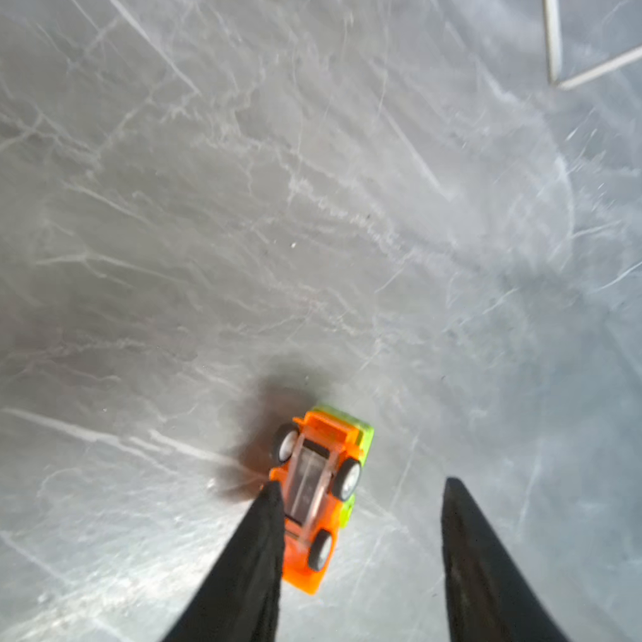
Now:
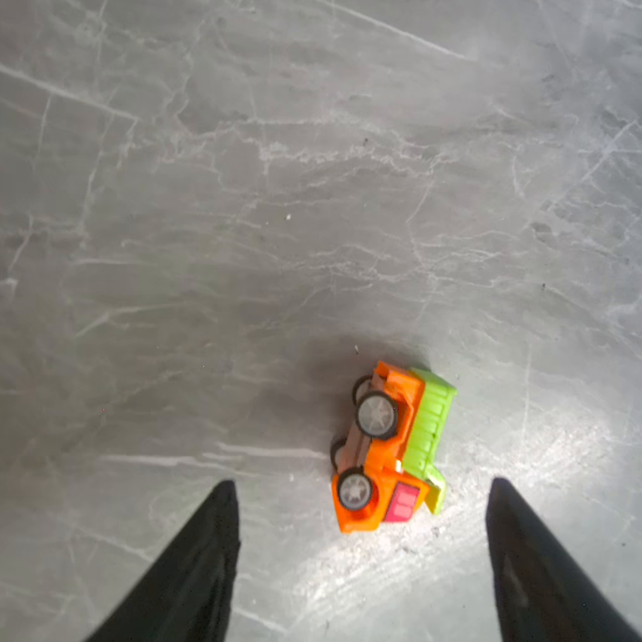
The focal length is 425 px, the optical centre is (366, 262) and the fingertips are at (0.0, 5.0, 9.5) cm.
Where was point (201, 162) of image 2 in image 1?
[239, 161]
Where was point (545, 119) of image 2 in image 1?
[474, 262]
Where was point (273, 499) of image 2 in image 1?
[183, 502]
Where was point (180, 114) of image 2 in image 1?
[237, 111]
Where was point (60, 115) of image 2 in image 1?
[121, 41]
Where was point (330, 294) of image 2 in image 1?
[303, 324]
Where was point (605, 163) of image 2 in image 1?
[496, 308]
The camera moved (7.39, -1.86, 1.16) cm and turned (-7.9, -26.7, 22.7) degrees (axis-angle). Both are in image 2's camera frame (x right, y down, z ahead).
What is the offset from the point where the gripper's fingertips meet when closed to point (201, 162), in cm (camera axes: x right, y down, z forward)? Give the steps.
In image 1: (239, 161)
Lens distortion: small
Corrected for the turn = (239, 161) rotated by (7.9, 26.7, -22.7) degrees = (395, 122)
Disparity in x = 395 - 201 = 194 px
Pixels from centre = 395 - 366 = 29 px
Depth = (focal length × move right - pixels from centre × move ahead) / disparity = (425 × 7.39 - 29 × 1.16) / 194 = (3140.75 - 33.64) / 194 = 3107.11 / 194 = 16.0 cm
Right of the camera ≈ -6.2 cm
Down from the camera ≈ -3.5 cm
From the fingertips = (right, down, depth) - fingertips = (-6.2, -3.5, 16.0) - (0.0, 5.0, 9.5) = (-6.2, -8.5, 6.5) cm
If I closed now, would that point be between the fingertips? no
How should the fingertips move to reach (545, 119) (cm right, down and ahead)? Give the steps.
In image 1: (474, 262)
Lens distortion: small
Corrected for the turn = (474, 262) rotated by (7.9, 26.7, -22.7) degrees = (708, 93)
Disparity in x = 708 - 545 = 163 px
Pixels from centre = 708 - 366 = 342 px
Depth = (focal length × move right - pixels from centre × move ahead) / disparity = (425 × 7.39 - 342 × 1.16) / 163 = (3140.75 - 396.72) / 163 = 2744.03 / 163 = 16.8 cm
Right of the camera ≈ 7.1 cm
Down from the camera ≈ -5.3 cm
From the fingertips = (right, down, depth) - fingertips = (7.1, -5.3, 16.8) - (0.0, 5.0, 9.5) = (7.1, -10.3, 7.3) cm
If I closed now, would that point be between the fingertips? no
